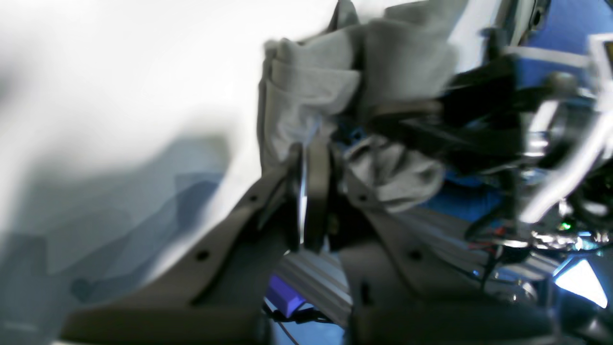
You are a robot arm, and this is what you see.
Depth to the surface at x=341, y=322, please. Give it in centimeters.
37.2 centimeters
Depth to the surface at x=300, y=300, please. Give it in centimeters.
42.7 centimeters
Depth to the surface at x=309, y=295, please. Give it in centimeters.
40.5 centimeters
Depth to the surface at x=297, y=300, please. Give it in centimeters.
42.4 centimeters
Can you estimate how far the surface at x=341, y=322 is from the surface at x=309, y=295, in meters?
0.062 meters
